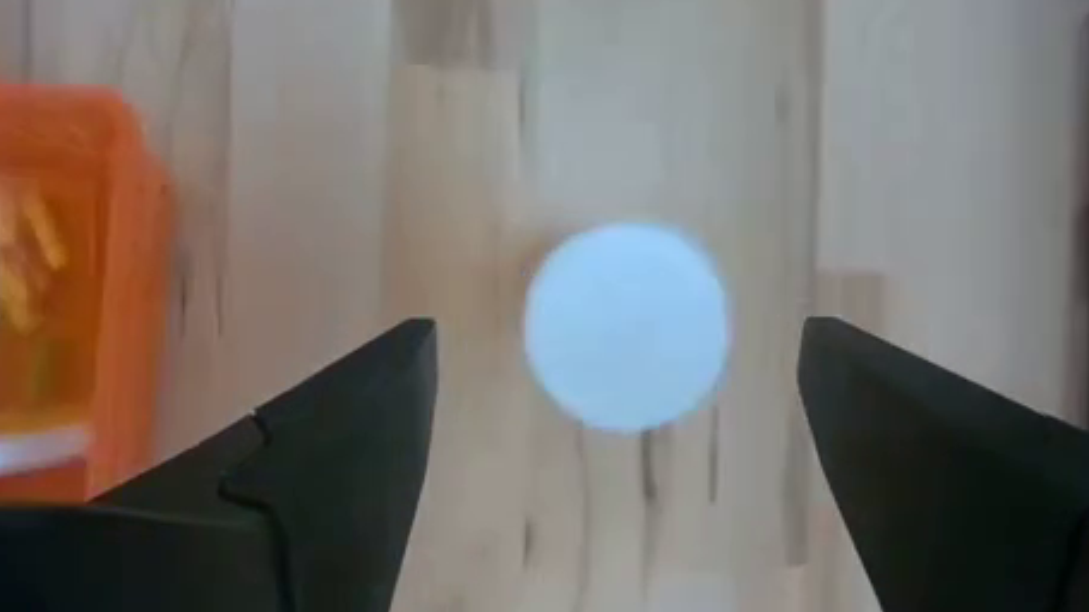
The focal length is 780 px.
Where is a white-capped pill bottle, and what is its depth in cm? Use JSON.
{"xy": [622, 327], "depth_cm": 16.6}
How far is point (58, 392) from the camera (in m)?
0.209
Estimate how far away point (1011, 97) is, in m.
0.247
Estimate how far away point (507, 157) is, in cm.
22.9
